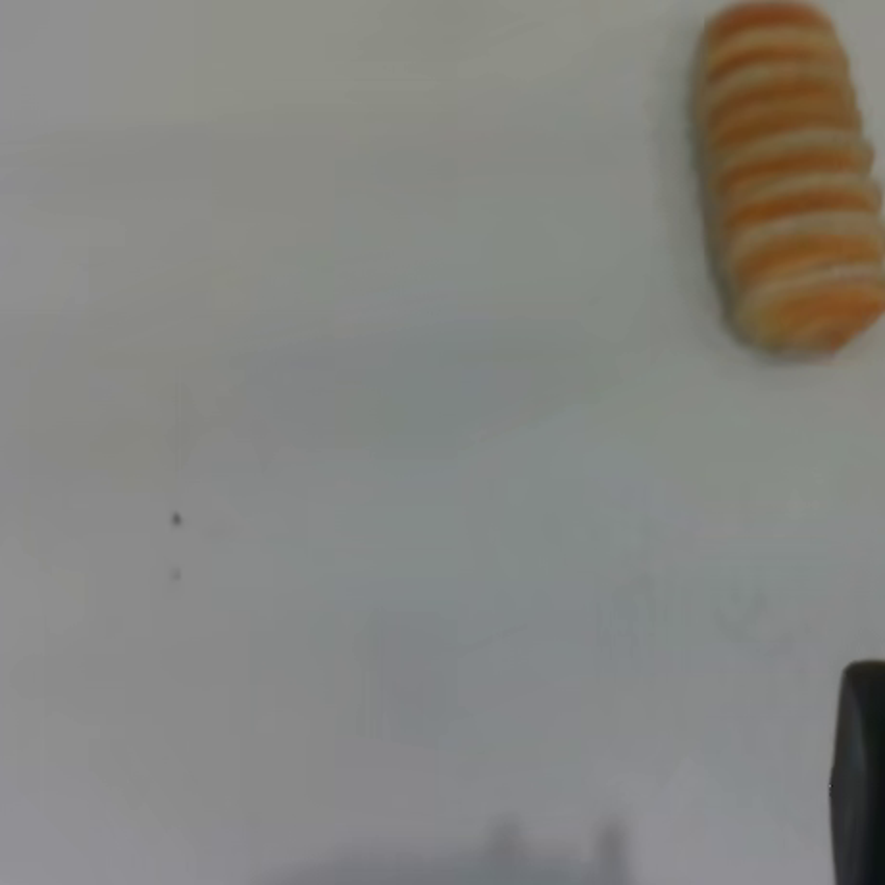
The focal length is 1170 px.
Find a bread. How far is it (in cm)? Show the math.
Position in the image: (793, 193)
Edge pixels: (705, 189), (871, 165)
Apparent size = √((871 - 705)² + (189 - 165)²) = 168 px
Actual size ≈ 6.2 cm
Depth = focal length · actual size / apparent size = 1170 · 6.2 / 168 = 43.2 cm
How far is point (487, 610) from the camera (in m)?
0.408
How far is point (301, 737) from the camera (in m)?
0.389
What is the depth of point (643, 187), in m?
0.470
